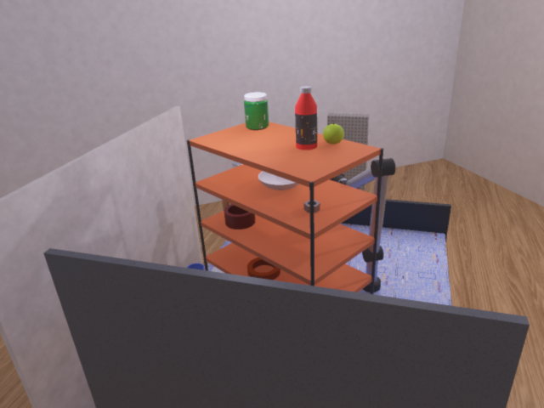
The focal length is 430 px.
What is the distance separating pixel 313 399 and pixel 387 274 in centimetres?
83.4

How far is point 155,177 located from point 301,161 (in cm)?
93.5

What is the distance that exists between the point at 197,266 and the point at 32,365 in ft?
1.983

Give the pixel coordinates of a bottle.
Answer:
(306, 120)

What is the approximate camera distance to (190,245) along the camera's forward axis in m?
2.252

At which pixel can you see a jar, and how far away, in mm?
[256, 110], 1364 mm

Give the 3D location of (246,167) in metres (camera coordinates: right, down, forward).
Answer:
(-0.090, -0.125, 1.499)

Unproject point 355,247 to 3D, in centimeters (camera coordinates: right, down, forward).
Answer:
(24.7, 12.9, 127.6)

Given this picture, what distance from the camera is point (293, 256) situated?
125.2 cm

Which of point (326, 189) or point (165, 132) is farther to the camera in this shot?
point (165, 132)

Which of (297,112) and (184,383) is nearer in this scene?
(184,383)

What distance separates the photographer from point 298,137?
3.943ft

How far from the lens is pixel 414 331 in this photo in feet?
2.474

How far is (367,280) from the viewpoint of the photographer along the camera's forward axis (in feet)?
4.491

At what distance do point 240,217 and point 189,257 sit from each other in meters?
0.959

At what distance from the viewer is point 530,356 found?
89.25 inches

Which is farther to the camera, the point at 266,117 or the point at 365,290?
the point at 365,290

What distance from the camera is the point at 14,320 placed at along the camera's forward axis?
1.229 m

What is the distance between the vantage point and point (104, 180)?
5.080ft
